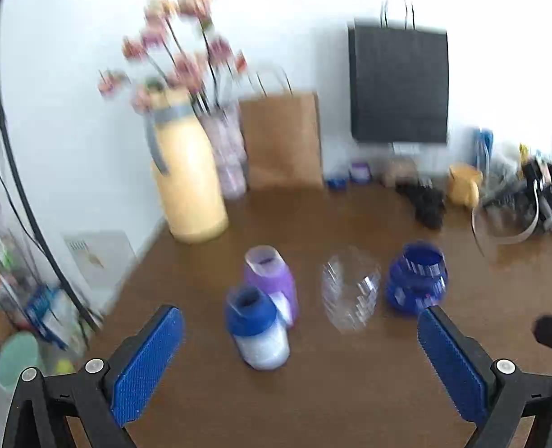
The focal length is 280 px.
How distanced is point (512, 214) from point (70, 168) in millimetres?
1476

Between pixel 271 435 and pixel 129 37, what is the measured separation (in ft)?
3.283

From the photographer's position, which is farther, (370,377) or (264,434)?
(370,377)

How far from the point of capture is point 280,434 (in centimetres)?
23.5

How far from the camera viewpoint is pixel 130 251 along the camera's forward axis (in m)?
1.033

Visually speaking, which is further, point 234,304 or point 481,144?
point 481,144

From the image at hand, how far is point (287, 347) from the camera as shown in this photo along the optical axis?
32.0cm

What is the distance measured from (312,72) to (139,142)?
575mm

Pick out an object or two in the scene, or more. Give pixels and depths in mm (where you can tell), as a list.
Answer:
- blue-capped white bottle (259, 330): 278 mm
- wide blue jar (417, 278): 322 mm
- purple bottle (272, 280): 326 mm
- clear ribbed plastic cup (350, 291)

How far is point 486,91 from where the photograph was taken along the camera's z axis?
0.613 m

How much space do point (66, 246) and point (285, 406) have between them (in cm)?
130.4

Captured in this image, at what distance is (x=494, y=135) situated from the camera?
680 millimetres

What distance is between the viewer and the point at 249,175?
78.4 centimetres

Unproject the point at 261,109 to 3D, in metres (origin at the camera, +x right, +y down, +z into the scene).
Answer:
(-0.043, -0.300, 0.686)

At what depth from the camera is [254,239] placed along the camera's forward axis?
0.572 metres

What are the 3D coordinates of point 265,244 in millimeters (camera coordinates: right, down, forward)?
(-22, 41, 549)

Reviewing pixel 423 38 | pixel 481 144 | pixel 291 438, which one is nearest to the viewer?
pixel 291 438

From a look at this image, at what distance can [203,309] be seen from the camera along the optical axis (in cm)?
41.3
